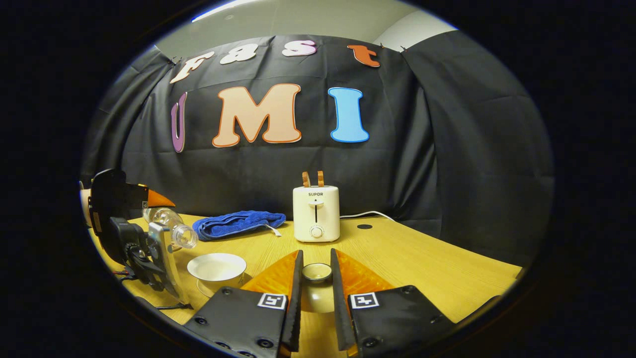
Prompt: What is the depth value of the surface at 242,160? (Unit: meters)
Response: 0.602 m, roughly.

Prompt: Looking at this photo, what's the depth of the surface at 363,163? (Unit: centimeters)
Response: Its depth is about 65.5 cm.

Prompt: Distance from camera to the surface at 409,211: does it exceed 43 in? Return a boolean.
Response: False

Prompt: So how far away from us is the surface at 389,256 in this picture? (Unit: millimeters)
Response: 303 mm or so.

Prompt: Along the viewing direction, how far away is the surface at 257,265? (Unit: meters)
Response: 0.279 m.

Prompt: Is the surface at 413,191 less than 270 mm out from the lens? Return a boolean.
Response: False

